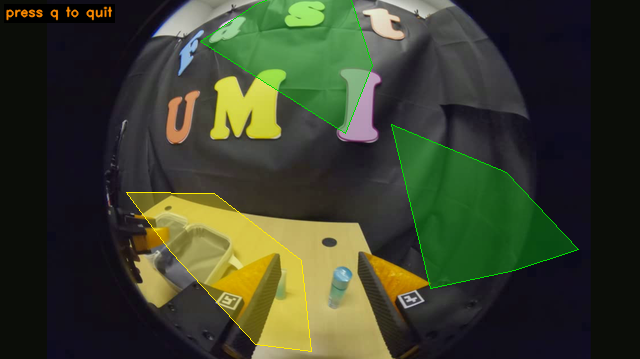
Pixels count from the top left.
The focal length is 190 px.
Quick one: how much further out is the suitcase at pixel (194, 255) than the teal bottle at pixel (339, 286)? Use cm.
16.9
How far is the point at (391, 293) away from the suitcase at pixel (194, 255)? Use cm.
63.6
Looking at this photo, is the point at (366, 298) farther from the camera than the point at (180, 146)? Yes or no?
no
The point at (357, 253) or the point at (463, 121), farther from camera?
point at (463, 121)
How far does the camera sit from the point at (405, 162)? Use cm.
73.0
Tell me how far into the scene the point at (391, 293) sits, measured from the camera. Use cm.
7.7
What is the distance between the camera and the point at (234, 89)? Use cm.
62.0
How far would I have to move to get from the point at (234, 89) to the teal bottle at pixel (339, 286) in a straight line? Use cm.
86.2
